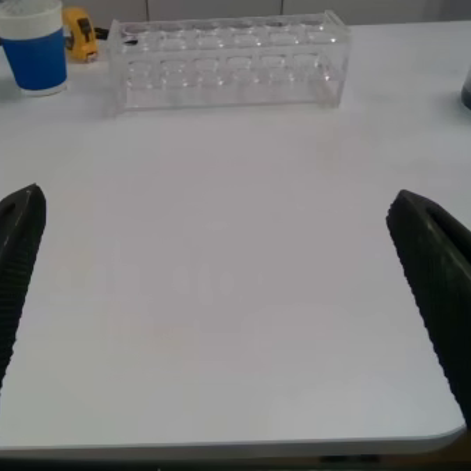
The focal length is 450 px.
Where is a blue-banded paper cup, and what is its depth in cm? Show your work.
Position in the image: (25, 22)
Opposite edges: (2, 48), (64, 44)
Size in the image = √((64 - 2)² + (48 - 44)²) = 62 px
Real size ≈ 6.5 cm
Distance from the camera = focal length · real size / size in the image = 450 · 6.5 / 62 = 47.2 cm
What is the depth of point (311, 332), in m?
0.258
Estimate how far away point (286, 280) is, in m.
0.289
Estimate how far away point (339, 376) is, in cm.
23.6
